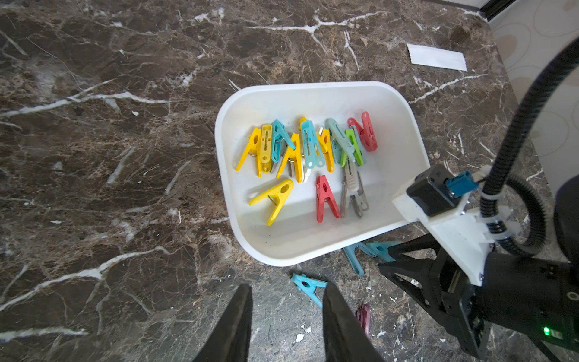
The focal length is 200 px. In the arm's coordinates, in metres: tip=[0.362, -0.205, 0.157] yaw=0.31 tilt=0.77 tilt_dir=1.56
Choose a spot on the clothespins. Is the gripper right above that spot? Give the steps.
Clothespins: pixel (313, 147)
Where the gripper would land: (249, 262)
Error right in the picture ≈ 0.064 m
Error up in the picture ≈ 0.120 m
Picture right, in the arm's axes = (cos(yaw), sin(yaw)) = (cos(0.31), sin(0.31)) = (0.952, 0.305)
Picture up, in the arm's axes = (-sin(yaw), cos(yaw)) = (-0.305, 0.952)
Move = error right × picture right + error up × picture up = 0.064 × (0.952, 0.305) + 0.120 × (-0.305, 0.952) = (0.024, 0.134) m
Target = tip + move = (0.362, -0.205) + (0.024, 0.134) = (0.386, -0.071) m
Distance to move = √(0.024² + 0.134²) = 0.136 m
Lined up (within 0.02 m)? 0.136 ≥ 0.02, so no
